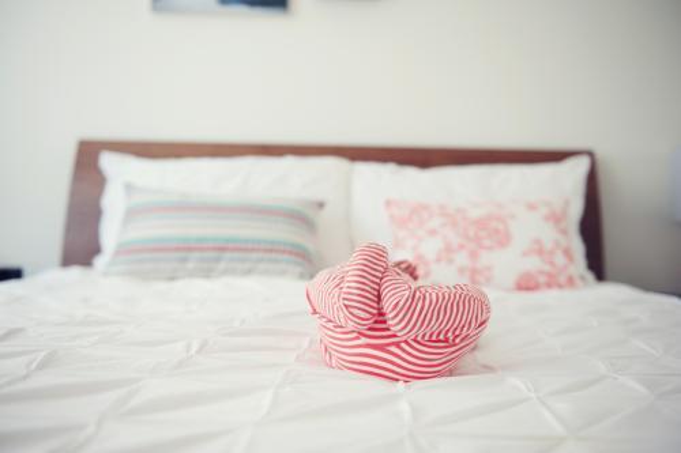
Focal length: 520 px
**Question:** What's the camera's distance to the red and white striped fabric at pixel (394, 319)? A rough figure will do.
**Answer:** about 0.7 metres

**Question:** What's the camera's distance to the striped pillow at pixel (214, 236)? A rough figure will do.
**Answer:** about 1.3 metres

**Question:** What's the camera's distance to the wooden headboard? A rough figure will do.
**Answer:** about 1.7 metres

